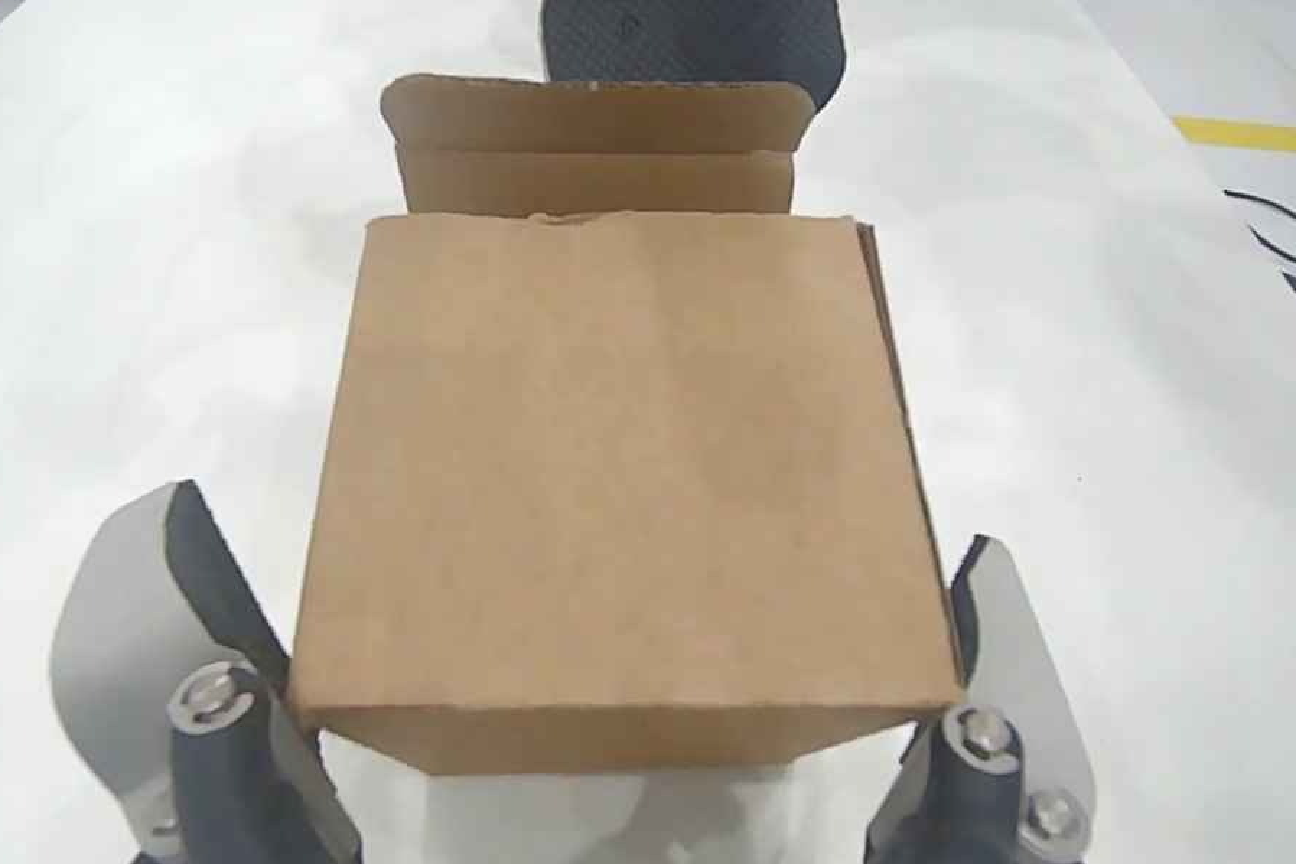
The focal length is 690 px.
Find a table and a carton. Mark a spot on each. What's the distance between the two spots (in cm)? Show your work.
Table: at (12, 309), depth: about 22.4 cm
Carton: at (622, 485), depth: about 9.4 cm
Difference across the image: about 21.5 cm
Depth difference = 22.4 - 9.4 = 13.0 cm
Total distance = sqrt(difference across the image^2 + depth difference^2) = sqrt(21.5^2 + 13.0^2) = 25.1 cm
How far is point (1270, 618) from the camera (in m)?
0.174
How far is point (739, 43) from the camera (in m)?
0.128
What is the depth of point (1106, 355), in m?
0.226
